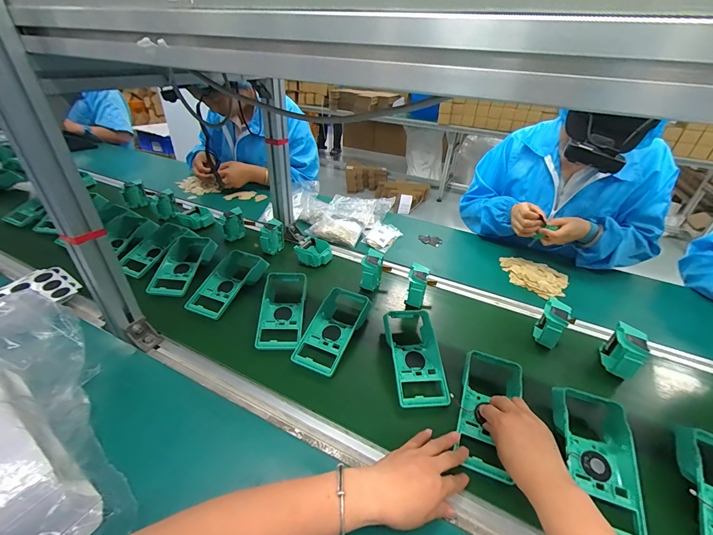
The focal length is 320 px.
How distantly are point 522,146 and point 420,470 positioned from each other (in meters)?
0.866

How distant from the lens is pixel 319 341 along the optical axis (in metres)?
0.574

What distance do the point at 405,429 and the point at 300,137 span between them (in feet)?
3.354

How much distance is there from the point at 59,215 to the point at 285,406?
1.263 ft

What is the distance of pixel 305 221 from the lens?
0.963 metres

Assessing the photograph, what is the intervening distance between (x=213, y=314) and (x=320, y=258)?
0.278m

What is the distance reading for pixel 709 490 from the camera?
413 millimetres

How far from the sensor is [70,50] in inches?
12.88

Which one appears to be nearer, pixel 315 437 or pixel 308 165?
pixel 315 437

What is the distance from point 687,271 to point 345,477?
1.036 meters

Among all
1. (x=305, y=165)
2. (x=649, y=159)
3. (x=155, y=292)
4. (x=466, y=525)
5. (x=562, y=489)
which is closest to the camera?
(x=562, y=489)

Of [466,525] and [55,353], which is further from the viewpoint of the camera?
[55,353]

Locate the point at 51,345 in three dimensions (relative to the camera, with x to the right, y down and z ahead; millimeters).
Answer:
(-477, 122, 499)

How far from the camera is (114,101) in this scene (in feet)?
5.382

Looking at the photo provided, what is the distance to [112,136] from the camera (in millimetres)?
1683

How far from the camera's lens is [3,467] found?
0.995 feet

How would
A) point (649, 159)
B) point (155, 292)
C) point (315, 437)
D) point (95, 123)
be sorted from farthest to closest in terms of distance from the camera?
1. point (95, 123)
2. point (649, 159)
3. point (155, 292)
4. point (315, 437)

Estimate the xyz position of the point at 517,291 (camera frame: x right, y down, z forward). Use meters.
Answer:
(0.380, 0.057, 0.758)

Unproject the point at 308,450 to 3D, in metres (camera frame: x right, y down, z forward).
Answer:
(-0.065, 0.247, 0.432)

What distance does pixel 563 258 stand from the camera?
909mm

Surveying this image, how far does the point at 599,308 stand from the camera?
2.717 feet

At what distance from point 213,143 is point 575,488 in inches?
55.13

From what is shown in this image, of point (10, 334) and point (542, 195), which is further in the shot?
point (542, 195)
